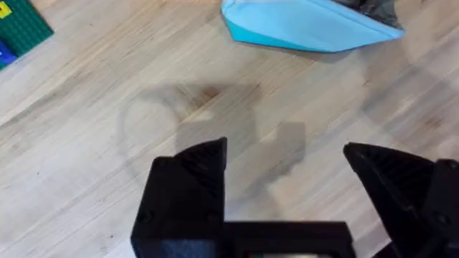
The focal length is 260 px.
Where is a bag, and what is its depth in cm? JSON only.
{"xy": [308, 29], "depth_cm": 34.9}
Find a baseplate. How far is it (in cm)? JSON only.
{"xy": [21, 29], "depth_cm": 34.9}
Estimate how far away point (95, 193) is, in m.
0.37
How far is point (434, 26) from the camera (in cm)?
41.8
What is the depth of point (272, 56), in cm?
39.0
